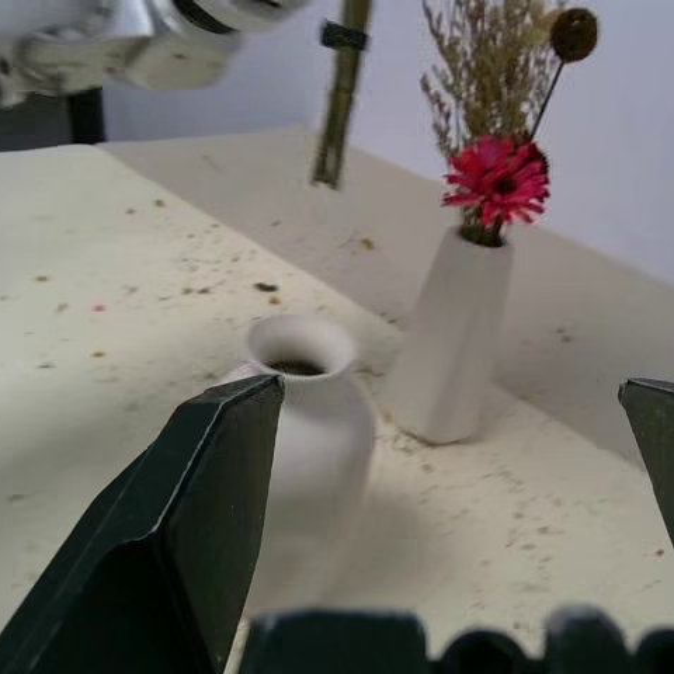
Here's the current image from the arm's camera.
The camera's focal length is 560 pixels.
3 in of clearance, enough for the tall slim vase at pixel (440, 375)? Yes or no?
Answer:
Yes.
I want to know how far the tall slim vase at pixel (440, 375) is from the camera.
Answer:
Close to 36.2 cm.
